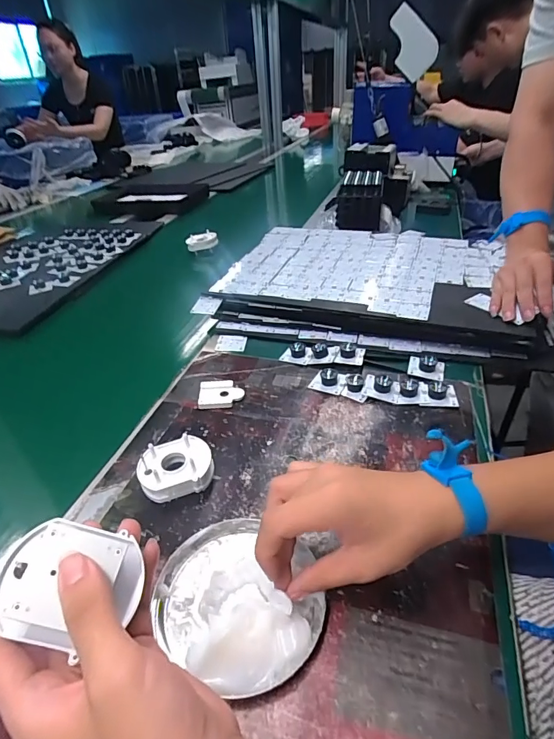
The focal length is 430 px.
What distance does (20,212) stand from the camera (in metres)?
1.489

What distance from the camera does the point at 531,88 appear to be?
65.6 centimetres

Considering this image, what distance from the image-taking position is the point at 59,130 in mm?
2176

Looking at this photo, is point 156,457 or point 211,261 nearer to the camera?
point 156,457

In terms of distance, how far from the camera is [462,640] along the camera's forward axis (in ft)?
0.984

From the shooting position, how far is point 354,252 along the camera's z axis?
2.620 feet

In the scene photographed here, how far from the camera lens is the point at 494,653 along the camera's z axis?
0.960 ft

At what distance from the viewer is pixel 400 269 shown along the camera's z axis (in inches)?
28.34

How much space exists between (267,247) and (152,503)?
0.585m

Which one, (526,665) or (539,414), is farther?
(539,414)

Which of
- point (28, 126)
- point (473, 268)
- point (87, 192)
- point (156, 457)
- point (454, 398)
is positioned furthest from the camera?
point (28, 126)

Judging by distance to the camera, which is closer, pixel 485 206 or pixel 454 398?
pixel 454 398

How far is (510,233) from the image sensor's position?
659 millimetres

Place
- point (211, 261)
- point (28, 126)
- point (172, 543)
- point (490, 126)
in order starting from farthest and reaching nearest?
point (28, 126) > point (490, 126) > point (211, 261) > point (172, 543)

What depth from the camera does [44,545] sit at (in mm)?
217

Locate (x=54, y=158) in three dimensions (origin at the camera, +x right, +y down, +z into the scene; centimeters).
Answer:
(-101.3, -95.9, 193.6)

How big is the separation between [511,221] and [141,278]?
0.721 meters

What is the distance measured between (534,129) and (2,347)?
0.985 m

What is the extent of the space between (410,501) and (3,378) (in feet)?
2.672

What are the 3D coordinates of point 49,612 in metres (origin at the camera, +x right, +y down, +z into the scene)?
(-0.108, 0.115, 0.201)

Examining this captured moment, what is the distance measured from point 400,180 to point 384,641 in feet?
3.854

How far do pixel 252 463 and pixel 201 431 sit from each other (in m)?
0.079

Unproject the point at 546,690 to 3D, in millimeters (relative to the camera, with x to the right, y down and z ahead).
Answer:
(272, 324, 429)
